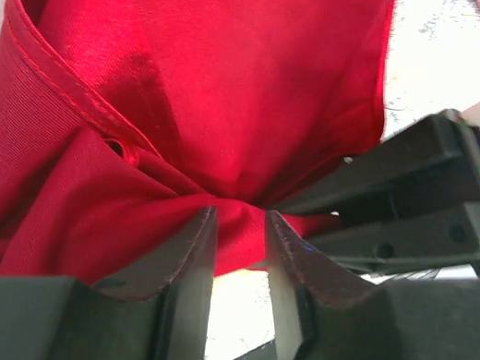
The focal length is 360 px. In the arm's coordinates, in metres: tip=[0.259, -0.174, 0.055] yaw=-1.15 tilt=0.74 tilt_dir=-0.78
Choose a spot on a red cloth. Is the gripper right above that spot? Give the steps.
Red cloth: pixel (224, 67)
Spot straight below the gripper: (205, 188)
Error right in the picture ~ 0.021 m
Error up in the picture ~ 0.047 m
Picture right, in the arm's axes = (cos(yaw), sin(yaw)) = (cos(-1.15), sin(-1.15)) = (0.408, -0.913)
Picture up, in the arm's axes = (-sin(yaw), cos(yaw)) = (0.913, 0.408)
Move = error right * picture right + error up * picture up = 0.021 * (0.408, -0.913) + 0.047 * (0.913, 0.408) = (0.051, 0.000) m
New position = tip + move = (0.259, -0.174) + (0.051, 0.000) = (0.310, -0.174) m
Distance to move = sqrt(0.051**2 + 0.000**2) = 0.051 m
Lined up (within 0.02 m)? 0.051 >= 0.02, so no
